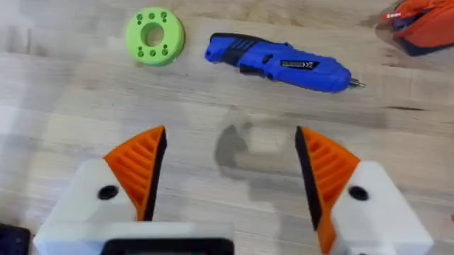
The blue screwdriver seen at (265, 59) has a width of 51 mm.
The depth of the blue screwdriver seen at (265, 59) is 354 mm.
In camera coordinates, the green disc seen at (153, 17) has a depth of 399 mm.
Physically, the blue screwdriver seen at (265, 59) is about 220 mm in length.
